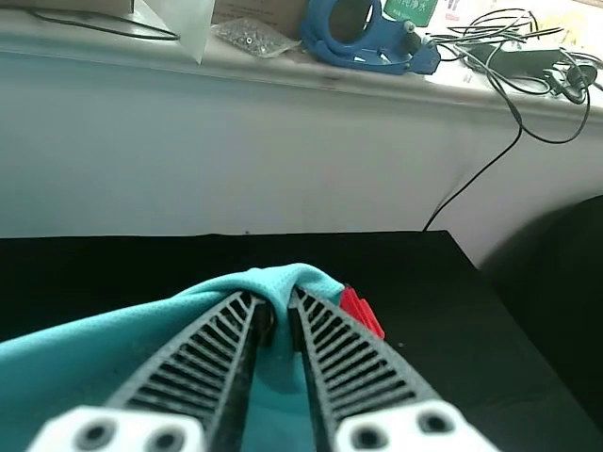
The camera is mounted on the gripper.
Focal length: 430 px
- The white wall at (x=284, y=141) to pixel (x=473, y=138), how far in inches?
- about 11.8 inches
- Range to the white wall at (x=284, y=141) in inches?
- about 22.3 inches
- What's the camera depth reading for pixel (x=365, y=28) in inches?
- about 19.2 inches
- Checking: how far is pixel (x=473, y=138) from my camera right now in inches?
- about 25.7 inches
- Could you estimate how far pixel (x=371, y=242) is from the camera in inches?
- about 27.4 inches
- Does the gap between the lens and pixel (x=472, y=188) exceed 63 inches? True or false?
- false
